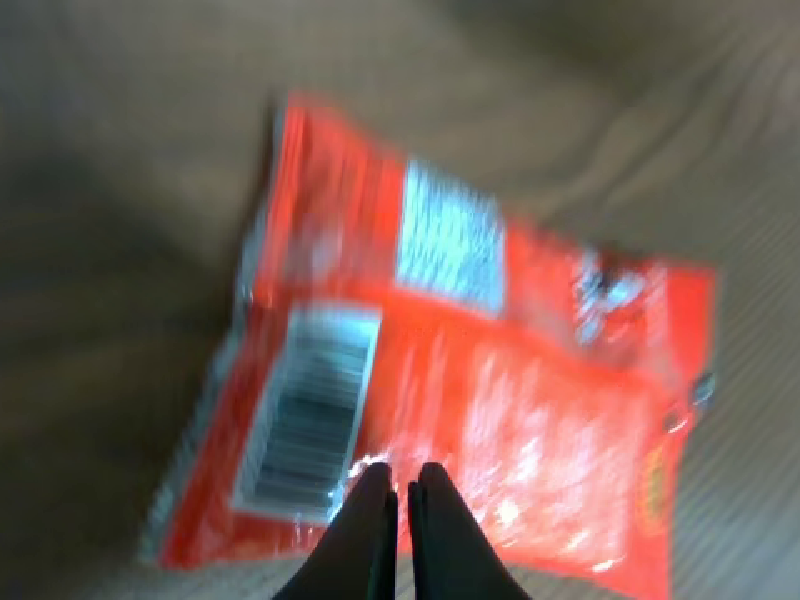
<question>What does the printed barcode at x=307, y=415 measure across?</question>
<answer>~24 millimetres</answer>
<question>Compute the real length of the printed barcode at x=307, y=415.</question>
<answer>~49 millimetres</answer>
<question>I'd like to know the distance between the red bag at x=479, y=349 and the printed barcode at x=307, y=415.</question>
<answer>~53 millimetres</answer>
